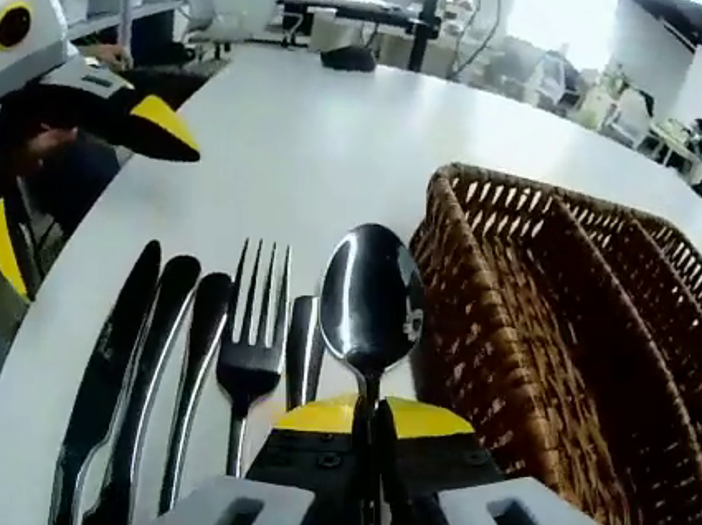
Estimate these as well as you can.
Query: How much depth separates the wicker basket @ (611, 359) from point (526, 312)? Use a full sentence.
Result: From the viewpoint, point (526, 312) is farther than the wicker basket @ (611, 359) by approximately 0.042 meters.
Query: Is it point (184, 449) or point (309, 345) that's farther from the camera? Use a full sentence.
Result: Between point (184, 449) and point (309, 345), the more distant from the lens is point (309, 345).
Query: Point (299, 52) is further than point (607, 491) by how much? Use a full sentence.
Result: Along the optical axis, point (299, 52) lies beyond point (607, 491) by 0.437 meters.
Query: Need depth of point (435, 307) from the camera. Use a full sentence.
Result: The distance between the camera and point (435, 307) comes out to 0.148 meters.
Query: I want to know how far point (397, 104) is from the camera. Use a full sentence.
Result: From where the picture was taken, point (397, 104) is about 0.391 meters away.
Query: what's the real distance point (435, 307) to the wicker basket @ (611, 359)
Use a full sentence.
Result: Between point (435, 307) and the wicker basket @ (611, 359), the distance is 0.093 meters.
